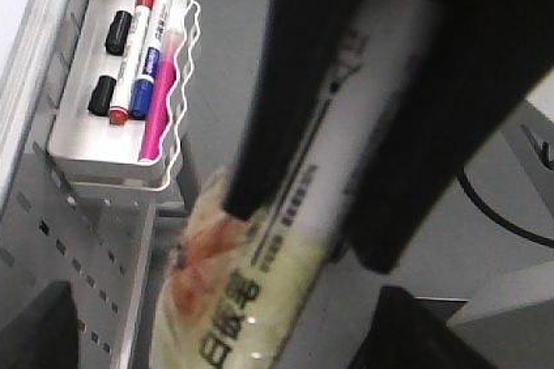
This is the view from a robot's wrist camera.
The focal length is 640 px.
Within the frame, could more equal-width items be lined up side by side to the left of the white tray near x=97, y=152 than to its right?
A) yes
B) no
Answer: B
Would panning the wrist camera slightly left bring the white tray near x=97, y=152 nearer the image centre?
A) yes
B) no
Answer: A
